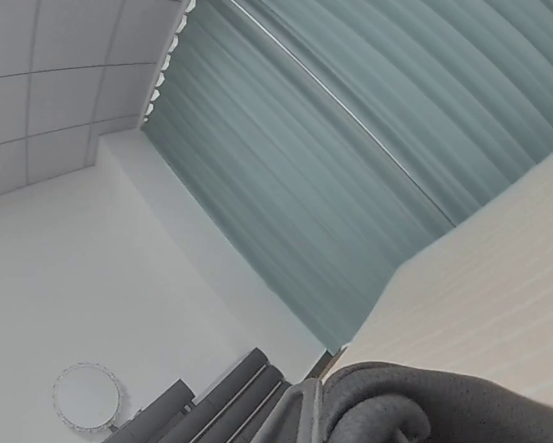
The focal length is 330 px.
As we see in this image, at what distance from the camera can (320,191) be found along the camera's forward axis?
2241 millimetres

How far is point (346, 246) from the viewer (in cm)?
227.9

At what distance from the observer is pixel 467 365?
1.746 ft

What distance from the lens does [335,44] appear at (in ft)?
5.921

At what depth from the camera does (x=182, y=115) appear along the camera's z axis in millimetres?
2823

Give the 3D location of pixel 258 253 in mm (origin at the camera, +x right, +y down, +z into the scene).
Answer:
(-160, 277, 2827)

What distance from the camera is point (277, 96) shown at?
85.81 inches

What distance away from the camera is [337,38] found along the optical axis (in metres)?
1.780

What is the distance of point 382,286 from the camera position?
2.208 m

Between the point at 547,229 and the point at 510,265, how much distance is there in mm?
140

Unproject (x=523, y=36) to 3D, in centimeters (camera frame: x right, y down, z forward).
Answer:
(119.0, -92.2, 119.9)

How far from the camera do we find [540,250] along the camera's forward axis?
2.056ft

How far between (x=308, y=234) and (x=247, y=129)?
35.85 inches

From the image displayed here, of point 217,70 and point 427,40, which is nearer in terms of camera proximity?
point 427,40

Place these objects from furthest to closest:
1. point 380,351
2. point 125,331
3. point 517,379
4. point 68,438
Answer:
point 125,331 > point 68,438 > point 380,351 > point 517,379

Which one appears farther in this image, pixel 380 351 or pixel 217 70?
pixel 217 70

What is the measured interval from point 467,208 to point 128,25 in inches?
104.93

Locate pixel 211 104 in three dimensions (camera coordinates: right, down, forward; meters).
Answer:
(-0.538, -0.936, 2.562)

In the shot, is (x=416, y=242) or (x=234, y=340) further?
(x=234, y=340)

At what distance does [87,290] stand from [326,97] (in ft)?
7.658

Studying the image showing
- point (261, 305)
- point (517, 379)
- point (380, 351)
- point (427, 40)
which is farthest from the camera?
point (261, 305)

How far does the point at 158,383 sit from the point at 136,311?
596 mm

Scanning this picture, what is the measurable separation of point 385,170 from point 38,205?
291.4 centimetres
